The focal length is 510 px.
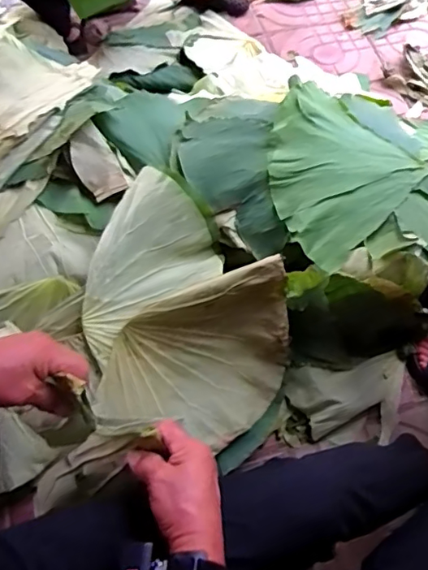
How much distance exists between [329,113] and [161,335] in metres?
0.555

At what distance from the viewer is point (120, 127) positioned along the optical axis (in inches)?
40.54

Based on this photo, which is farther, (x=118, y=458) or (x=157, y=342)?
(x=157, y=342)

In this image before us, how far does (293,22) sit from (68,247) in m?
1.107

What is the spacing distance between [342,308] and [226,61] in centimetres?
86.0

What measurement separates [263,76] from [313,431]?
3.141ft

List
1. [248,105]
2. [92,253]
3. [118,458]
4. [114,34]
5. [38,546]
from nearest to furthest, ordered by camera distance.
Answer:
[38,546]
[118,458]
[92,253]
[248,105]
[114,34]

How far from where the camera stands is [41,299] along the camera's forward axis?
3.090 feet

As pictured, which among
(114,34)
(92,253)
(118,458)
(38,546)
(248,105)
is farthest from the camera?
(114,34)

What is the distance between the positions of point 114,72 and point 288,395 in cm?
95.0

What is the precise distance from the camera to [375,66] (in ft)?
4.728

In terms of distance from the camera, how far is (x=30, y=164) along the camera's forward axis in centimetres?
100.6

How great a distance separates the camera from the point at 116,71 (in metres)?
1.375

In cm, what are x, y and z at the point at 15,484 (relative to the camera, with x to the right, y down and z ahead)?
(-32.7, 33.4, 90.9)

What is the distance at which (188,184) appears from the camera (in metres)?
0.974

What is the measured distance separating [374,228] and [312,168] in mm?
170

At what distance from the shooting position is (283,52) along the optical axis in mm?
1511

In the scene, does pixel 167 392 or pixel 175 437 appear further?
pixel 167 392

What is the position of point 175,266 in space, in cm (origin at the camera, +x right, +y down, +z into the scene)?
(-7.1, -3.5, 99.9)

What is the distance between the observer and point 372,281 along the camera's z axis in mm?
857

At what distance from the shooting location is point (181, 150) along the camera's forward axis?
1038 mm

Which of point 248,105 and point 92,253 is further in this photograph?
point 248,105

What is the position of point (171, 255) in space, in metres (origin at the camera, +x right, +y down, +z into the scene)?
(-0.076, -0.057, 0.992)
